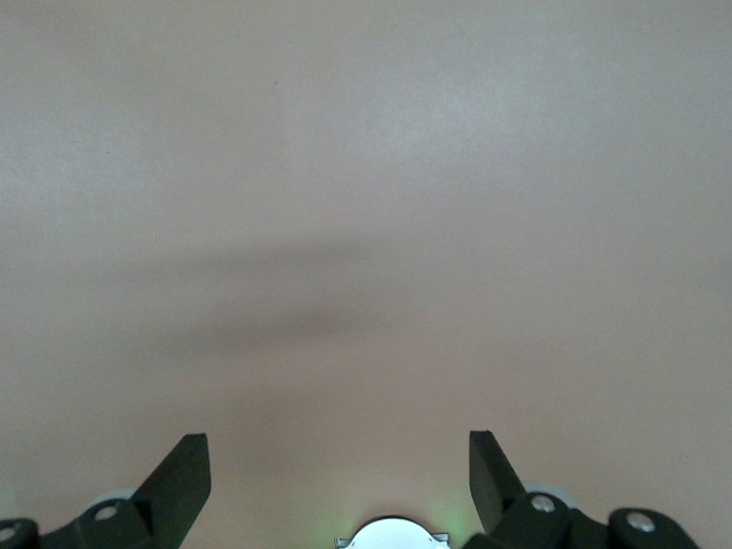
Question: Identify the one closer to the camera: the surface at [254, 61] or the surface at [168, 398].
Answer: The surface at [254, 61].

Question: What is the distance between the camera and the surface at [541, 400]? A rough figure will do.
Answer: 664mm.

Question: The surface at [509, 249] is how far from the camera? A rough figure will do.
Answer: 616mm.

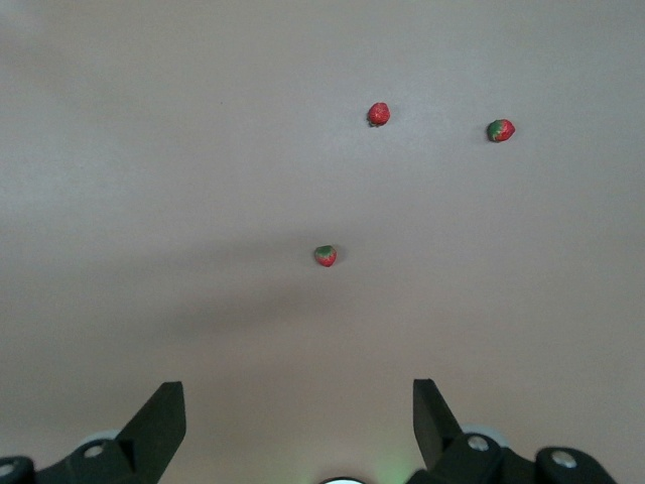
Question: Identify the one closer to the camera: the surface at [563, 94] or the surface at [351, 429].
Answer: The surface at [563, 94].

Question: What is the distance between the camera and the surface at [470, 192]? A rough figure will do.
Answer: 610mm.

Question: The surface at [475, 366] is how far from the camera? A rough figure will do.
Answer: 659mm.

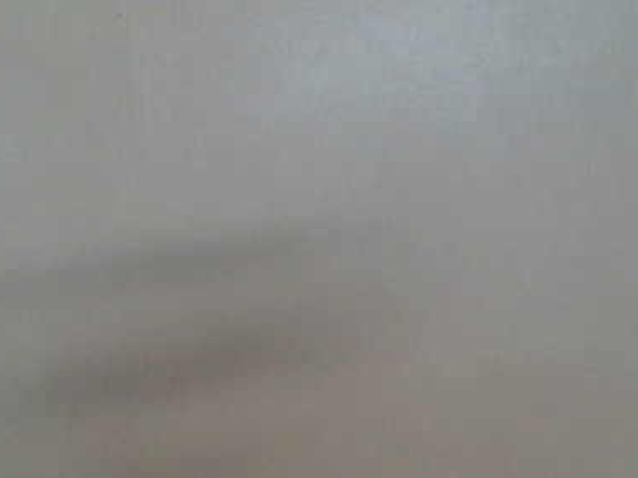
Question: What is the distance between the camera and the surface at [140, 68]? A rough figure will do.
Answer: 599mm.

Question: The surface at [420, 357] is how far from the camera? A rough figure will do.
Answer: 641mm.

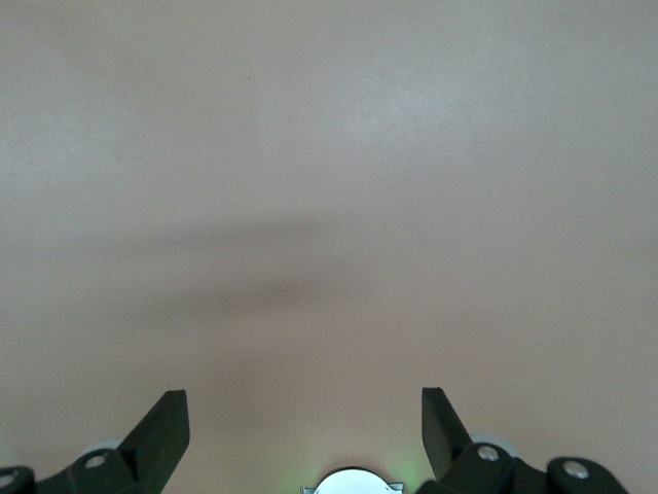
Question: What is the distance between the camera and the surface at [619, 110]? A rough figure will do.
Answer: 574mm.

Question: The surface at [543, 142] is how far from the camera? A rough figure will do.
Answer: 586mm.

